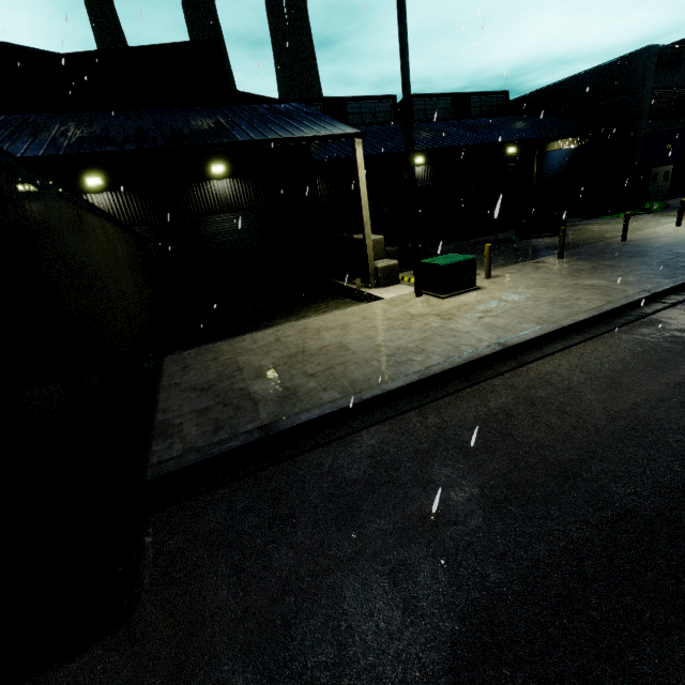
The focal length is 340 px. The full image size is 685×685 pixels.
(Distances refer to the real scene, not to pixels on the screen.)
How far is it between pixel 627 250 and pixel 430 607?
1551cm

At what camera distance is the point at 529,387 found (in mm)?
6027

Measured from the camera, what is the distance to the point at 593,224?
2150 centimetres

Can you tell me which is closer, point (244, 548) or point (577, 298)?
point (244, 548)

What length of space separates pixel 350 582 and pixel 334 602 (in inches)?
8.9

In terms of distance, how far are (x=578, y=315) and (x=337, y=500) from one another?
23.5ft

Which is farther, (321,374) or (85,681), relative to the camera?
(321,374)

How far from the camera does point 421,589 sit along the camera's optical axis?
3.21 m

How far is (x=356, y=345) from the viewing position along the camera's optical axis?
8.26 m

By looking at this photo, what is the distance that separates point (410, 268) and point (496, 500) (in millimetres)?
13997

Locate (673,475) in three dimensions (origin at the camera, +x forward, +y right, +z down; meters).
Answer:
(3.97, 3.84, 1.54)

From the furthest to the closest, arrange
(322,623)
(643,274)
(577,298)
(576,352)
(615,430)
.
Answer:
(643,274) → (577,298) → (576,352) → (615,430) → (322,623)

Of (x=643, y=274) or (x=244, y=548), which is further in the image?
(x=643, y=274)

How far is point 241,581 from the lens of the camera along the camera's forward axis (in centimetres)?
352

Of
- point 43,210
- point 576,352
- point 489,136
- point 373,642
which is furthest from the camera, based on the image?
point 489,136

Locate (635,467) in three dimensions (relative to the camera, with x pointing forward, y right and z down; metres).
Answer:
(4.15, 3.55, 1.51)

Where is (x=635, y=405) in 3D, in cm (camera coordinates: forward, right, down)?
(521, 445, 95)

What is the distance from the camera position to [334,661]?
110 inches

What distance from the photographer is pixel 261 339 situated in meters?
9.59

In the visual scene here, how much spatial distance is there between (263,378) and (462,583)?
5166 mm

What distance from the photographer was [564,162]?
2944 cm

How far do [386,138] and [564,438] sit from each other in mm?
21867

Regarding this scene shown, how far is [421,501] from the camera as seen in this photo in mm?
4129
